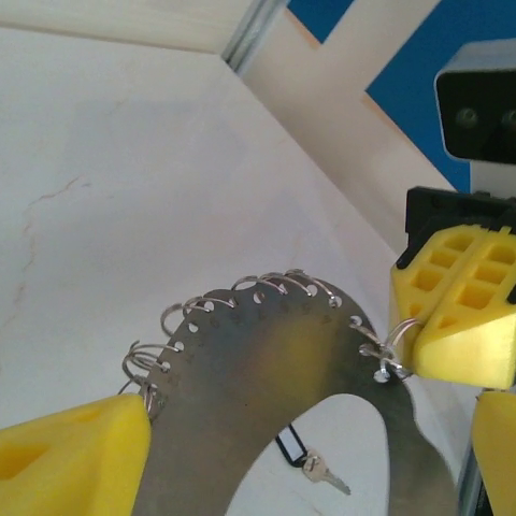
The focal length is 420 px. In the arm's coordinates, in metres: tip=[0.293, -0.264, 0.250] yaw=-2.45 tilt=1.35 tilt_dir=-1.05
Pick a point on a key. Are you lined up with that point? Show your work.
Key: at (316, 470)
Where the gripper would land if lowered straight down: (197, 495)
Error right in the picture ≈ 0.172 m
Error up in the picture ≈ 0.102 m
Picture right, in the arm's axes = (cos(yaw), sin(yaw)) = (cos(-2.45), sin(-2.45)) = (-0.770, -0.638)
Picture up, in the arm's axes = (-sin(yaw), cos(yaw)) = (0.638, -0.770)
Move = error right × picture right + error up × picture up = 0.172 × (-0.770, -0.638) + 0.102 × (0.638, -0.770) = (-0.067, -0.188) m
Target = tip + move = (0.293, -0.264) + (-0.067, -0.188) = (0.226, -0.452) m
Distance to move = √((-0.067)² + (-0.188)²) = 0.200 m
Lined up (within 0.02 m)? 0.200 ≥ 0.02, so no
